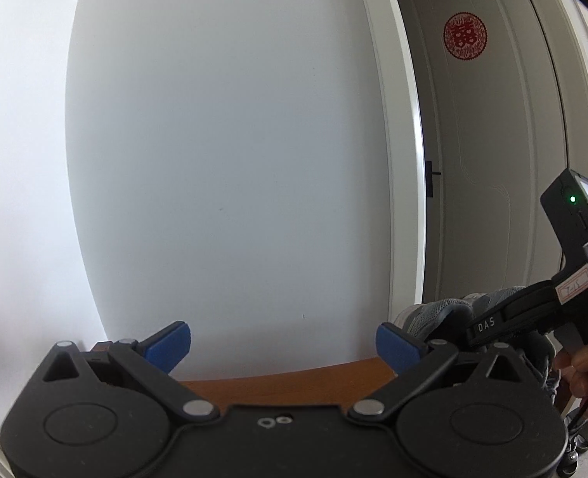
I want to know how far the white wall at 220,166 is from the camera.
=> around 47.9 centimetres
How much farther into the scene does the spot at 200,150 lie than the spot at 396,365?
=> around 35.5 centimetres
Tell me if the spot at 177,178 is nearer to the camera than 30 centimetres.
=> no
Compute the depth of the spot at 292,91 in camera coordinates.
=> around 46.8 centimetres
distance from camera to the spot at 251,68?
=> around 44.6 centimetres
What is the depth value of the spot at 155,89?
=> around 42.5 centimetres
